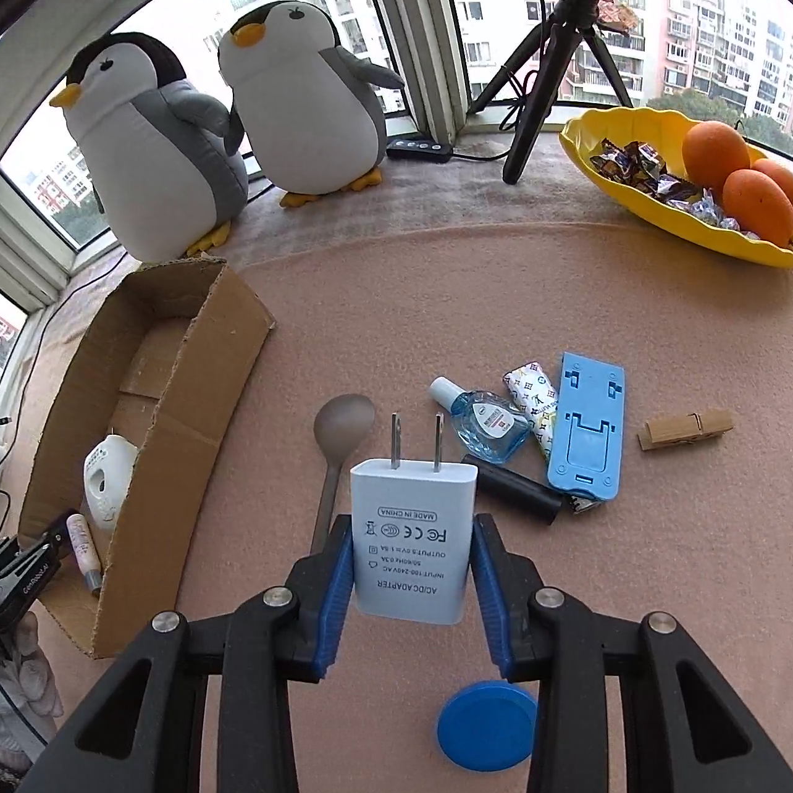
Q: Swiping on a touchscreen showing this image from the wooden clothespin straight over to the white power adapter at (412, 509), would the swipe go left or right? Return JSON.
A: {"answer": "left"}
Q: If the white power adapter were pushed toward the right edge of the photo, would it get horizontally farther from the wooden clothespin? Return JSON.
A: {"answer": "no"}
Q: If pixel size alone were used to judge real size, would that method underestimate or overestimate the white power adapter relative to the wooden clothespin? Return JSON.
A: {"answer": "overestimate"}
